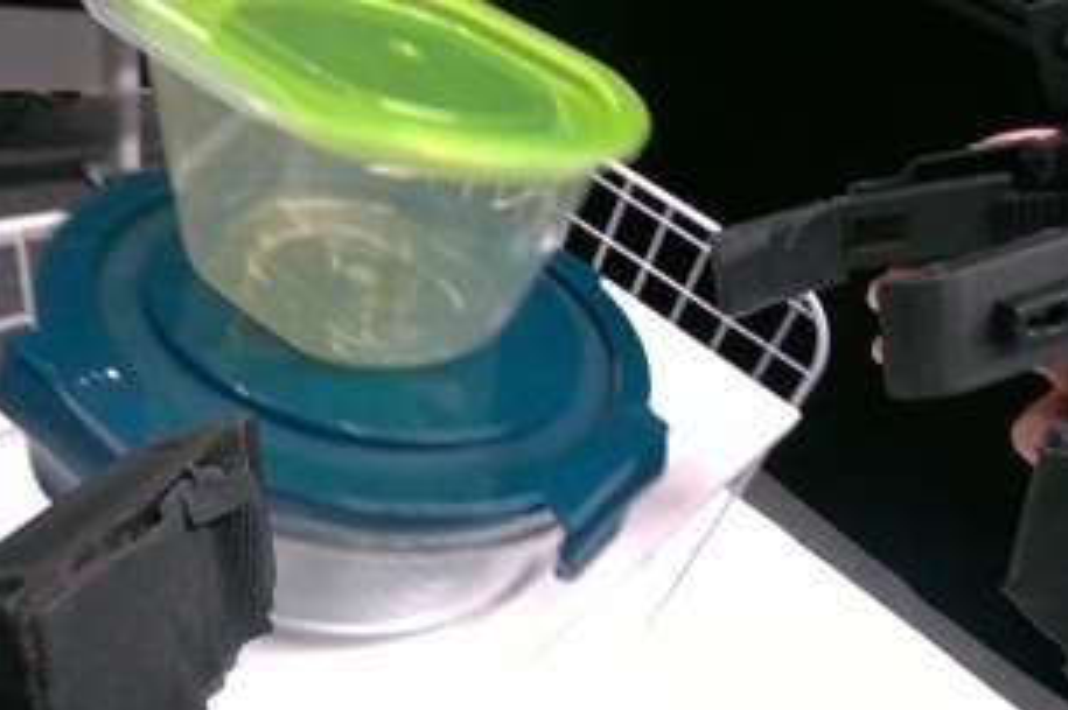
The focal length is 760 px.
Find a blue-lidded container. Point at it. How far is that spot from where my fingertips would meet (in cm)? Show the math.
Where the fingertips would meet: pixel (635, 470), depth ≈ 11.4 cm
Blue-lidded container: pixel (460, 473), depth ≈ 15.8 cm
Ahead = object depth − fingertip depth = 15.8 − 11.4 = 4.4 cm
Right of the fingertips ≈ -3.3 cm
Down from the fingertips ≈ 0.4 cm
Straight-line distance = √(ahead² + right² + down²) = √(4.4² + (-3.3)² + 0.4²) = 5.5 cm
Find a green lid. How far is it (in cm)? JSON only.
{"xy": [425, 85], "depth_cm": 18.0}
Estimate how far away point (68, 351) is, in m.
0.15
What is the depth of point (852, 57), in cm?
109.1
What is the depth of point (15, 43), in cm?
138.6
